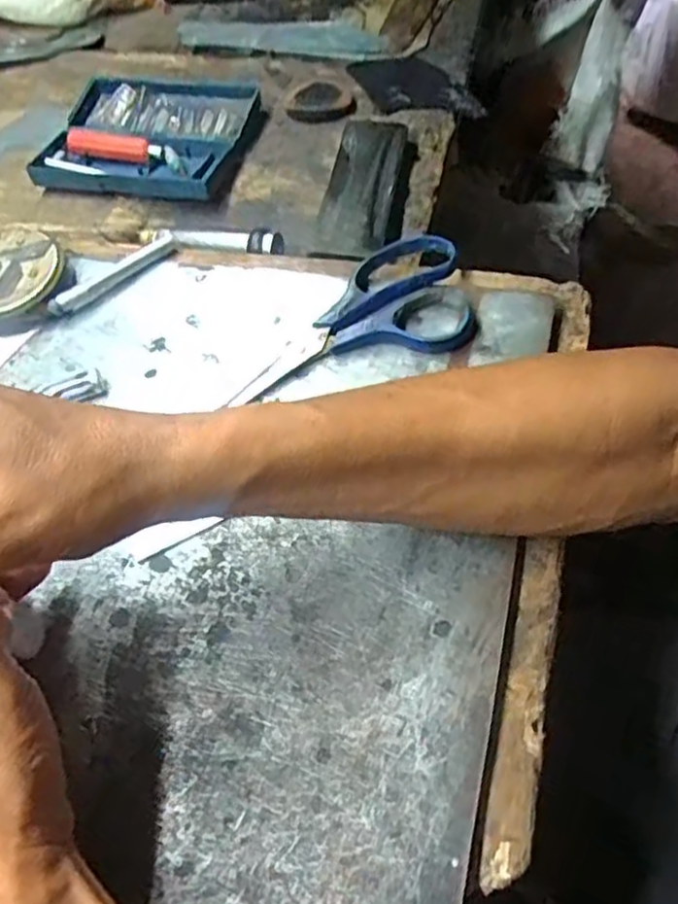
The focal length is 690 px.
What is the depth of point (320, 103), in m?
0.577
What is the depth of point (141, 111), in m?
0.552
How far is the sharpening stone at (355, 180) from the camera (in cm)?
51.5
